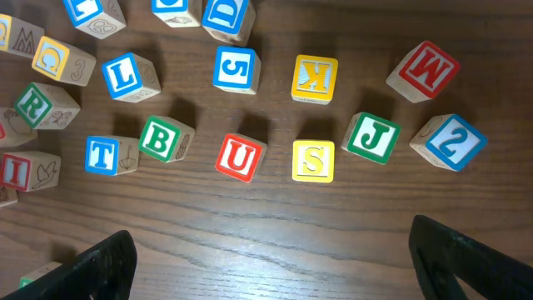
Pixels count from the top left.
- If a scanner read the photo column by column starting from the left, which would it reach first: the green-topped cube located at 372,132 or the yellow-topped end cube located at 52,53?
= the yellow-topped end cube
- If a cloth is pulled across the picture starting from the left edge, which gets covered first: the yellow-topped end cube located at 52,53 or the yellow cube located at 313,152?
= the yellow-topped end cube
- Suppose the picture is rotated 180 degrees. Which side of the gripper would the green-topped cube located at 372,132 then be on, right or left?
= left
